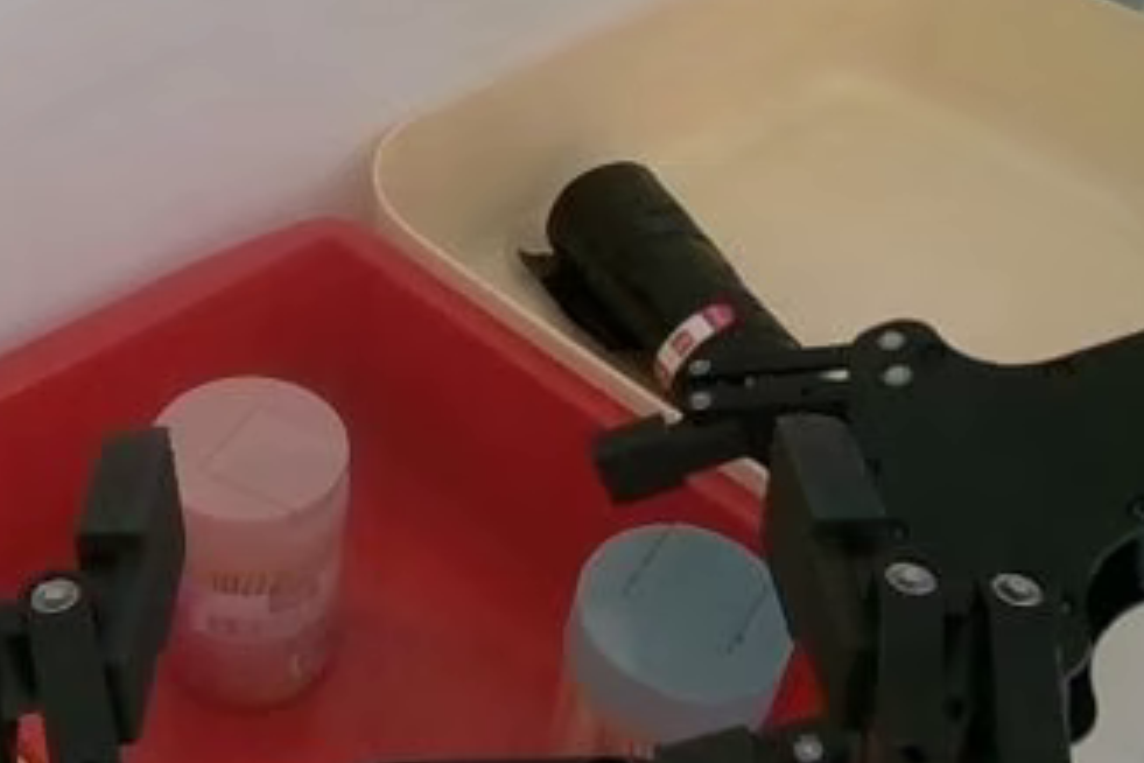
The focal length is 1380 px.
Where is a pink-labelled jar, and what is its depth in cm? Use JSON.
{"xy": [264, 453], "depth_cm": 34.3}
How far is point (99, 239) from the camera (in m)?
0.398
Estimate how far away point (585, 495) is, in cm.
39.9
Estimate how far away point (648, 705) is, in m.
0.304
